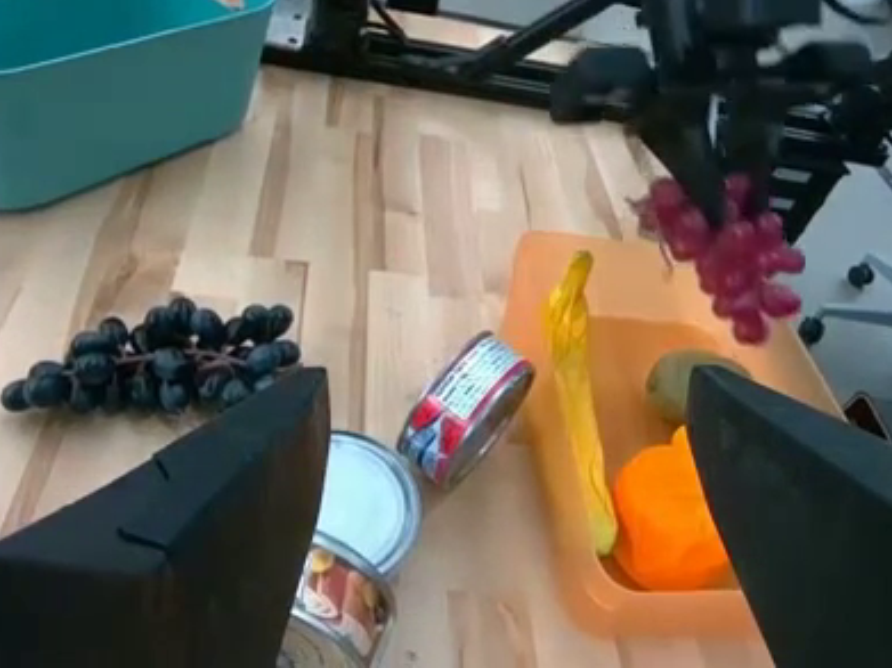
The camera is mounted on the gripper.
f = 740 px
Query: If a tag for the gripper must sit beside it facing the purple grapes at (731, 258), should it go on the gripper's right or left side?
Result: right
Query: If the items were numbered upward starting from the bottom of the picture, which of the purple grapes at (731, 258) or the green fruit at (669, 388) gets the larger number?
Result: the purple grapes
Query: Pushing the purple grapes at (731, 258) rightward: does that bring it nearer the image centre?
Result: no
